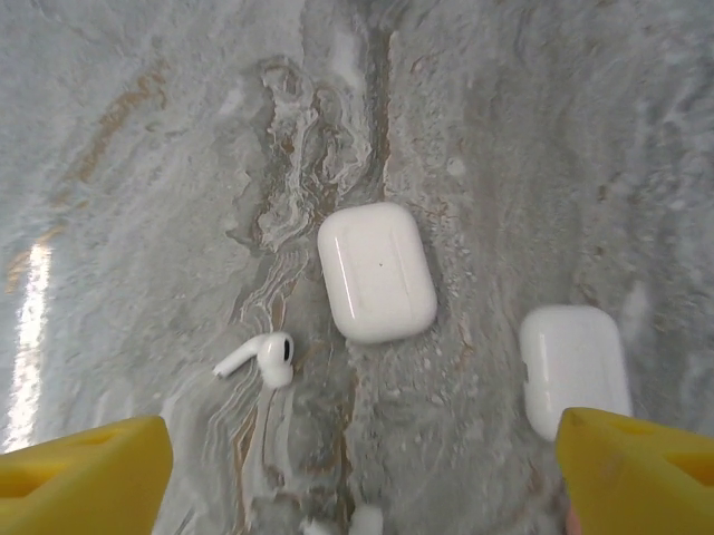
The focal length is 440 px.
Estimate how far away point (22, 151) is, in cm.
18.9
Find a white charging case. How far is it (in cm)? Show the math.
Pixel: (375, 270)
Edges: (362, 206), (391, 339)
Span in pixels = sqrt((391 - 362)^2 + (339 - 206)^2) = 136 px
Physical span ≈ 5.8 cm
Distance from the camera = focal length * physical span / span in pixels = 440 * 5.8 / 136 = 18.8 cm
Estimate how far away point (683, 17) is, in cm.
27.8
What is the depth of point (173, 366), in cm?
17.6
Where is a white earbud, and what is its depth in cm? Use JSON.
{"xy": [273, 348], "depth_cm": 17.0}
